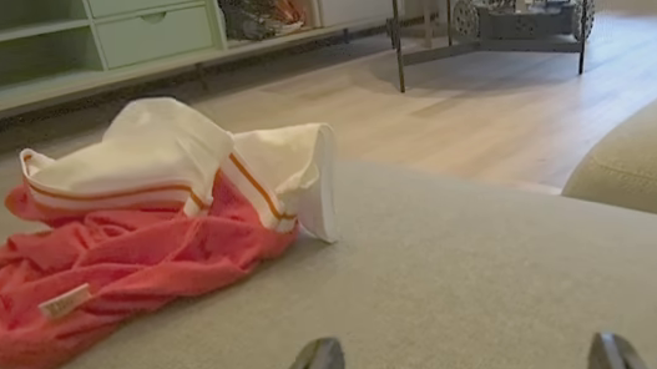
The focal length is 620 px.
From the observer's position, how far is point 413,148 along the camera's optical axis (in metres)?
1.771

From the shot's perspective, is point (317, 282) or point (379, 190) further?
point (379, 190)

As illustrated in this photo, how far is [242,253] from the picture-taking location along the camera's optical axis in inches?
15.52

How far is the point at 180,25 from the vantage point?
2.390 m

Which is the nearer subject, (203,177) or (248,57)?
(203,177)

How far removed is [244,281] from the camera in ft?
1.283

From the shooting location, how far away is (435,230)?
16.57 inches

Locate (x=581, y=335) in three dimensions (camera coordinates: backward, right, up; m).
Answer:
(-0.279, 0.122, -0.072)

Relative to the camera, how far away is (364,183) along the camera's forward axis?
53.4cm

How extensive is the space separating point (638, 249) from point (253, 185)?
253 mm

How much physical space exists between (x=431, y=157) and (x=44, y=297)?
138.1cm

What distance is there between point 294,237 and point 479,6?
2.867m

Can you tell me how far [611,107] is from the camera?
6.406 ft

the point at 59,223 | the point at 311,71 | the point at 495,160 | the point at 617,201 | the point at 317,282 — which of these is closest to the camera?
the point at 317,282

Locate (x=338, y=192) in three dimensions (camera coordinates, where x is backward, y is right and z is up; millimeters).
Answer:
(-523, 9, -7)

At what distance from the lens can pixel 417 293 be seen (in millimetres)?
343

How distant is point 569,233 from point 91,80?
2057mm
